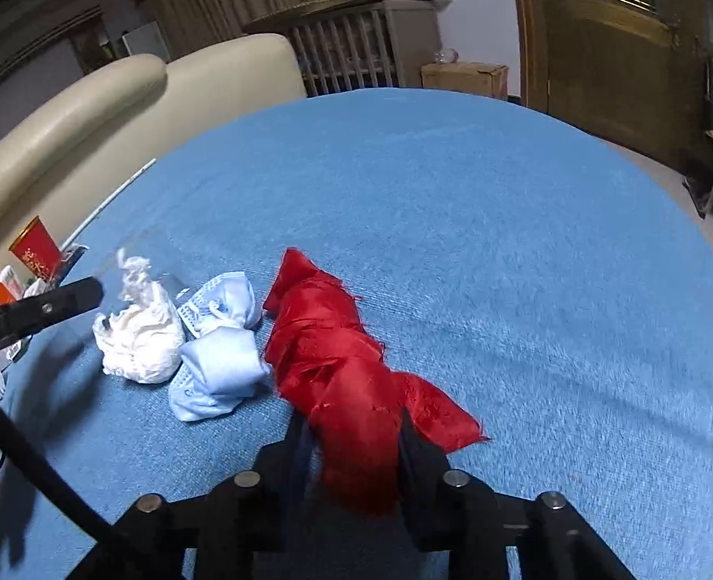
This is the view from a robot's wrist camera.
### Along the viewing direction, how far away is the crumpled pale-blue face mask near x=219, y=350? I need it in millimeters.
Around 130mm

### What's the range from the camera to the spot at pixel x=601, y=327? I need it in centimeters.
Around 13.4cm

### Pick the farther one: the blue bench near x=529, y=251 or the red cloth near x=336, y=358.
The blue bench

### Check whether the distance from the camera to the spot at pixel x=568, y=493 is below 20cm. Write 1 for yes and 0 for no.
1

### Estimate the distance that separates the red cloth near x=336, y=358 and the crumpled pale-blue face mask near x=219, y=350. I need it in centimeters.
Around 5.3cm

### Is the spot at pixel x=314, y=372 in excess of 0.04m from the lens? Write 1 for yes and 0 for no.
1

